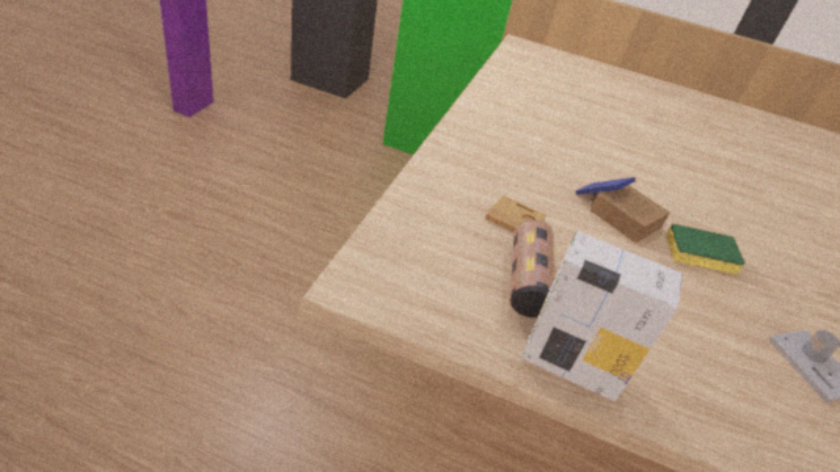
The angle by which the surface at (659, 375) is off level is 0°.
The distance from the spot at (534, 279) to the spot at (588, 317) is 10.6 cm.
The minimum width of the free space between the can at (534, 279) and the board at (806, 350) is 28.9 cm.
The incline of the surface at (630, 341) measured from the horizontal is 90°.
